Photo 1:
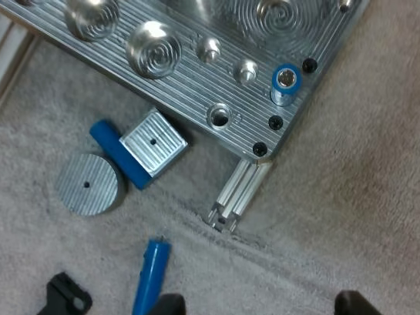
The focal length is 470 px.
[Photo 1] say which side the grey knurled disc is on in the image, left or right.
Left.
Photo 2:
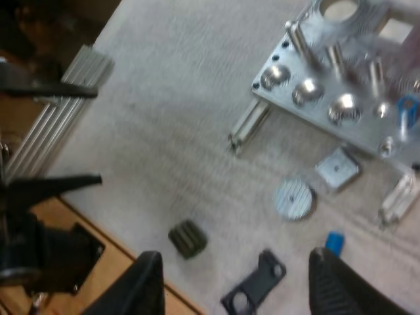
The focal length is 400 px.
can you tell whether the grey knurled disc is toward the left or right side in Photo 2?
Right.
